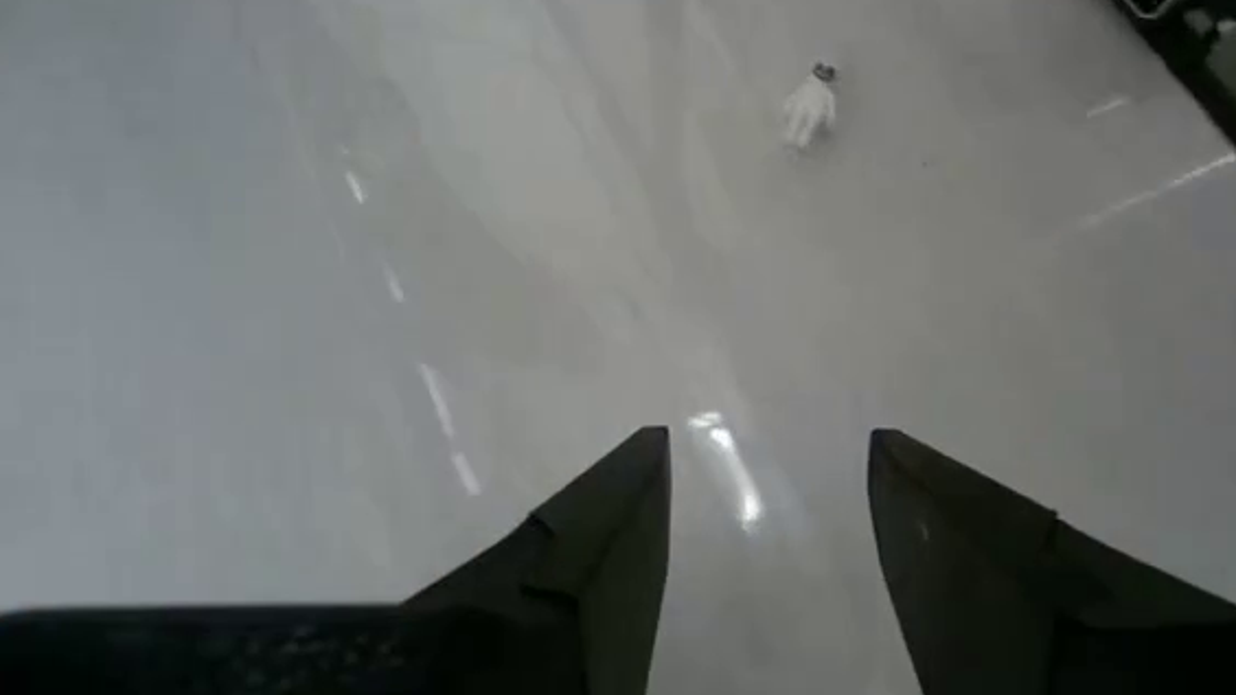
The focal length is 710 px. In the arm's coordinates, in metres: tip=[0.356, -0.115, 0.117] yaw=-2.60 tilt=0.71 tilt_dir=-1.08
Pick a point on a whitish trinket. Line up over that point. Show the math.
Whitish trinket: at (809, 106)
Spot straight below the gripper: (725, 533)
Gap right in the picture ≈ 0.033 m
Gap up in the picture ≈ 0.156 m
Picture right, in the arm's axes = (cos(yaw), sin(yaw)) = (cos(-2.60), sin(-2.60)) = (-0.857, -0.516)
Picture up, in the arm's axes = (-sin(yaw), cos(yaw)) = (0.516, -0.857)
Move = gap right * picture right + gap up * picture up = 0.033 * (-0.857, -0.516) + 0.156 * (0.516, -0.857) = (0.052, -0.151) m
New position = tip + move = (0.356, -0.115) + (0.052, -0.151) = (0.408, -0.266) m
Length of the move = sqrt(0.052^2 + (-0.151)^2) = 0.160 m
Lined up to begin with (within 0.02 m)? 0.160 >= 0.02, so no
